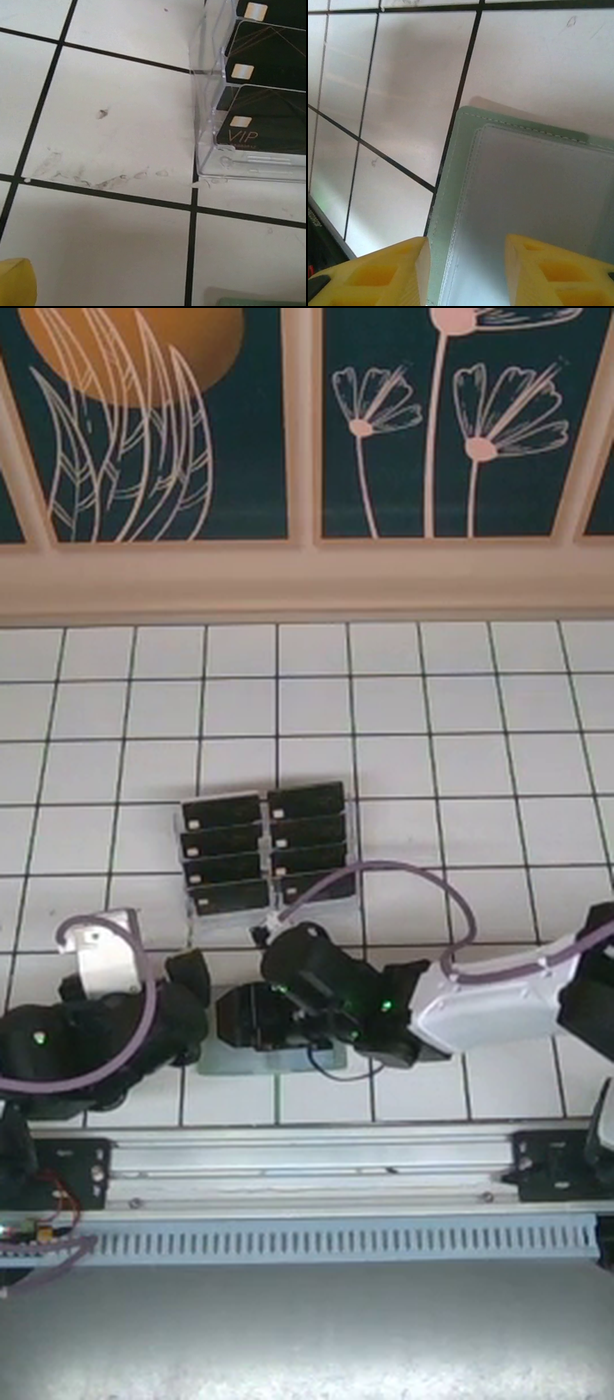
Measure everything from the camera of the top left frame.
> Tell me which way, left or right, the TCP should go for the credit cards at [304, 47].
Right
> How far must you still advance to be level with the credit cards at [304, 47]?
Roughly 4.7 in
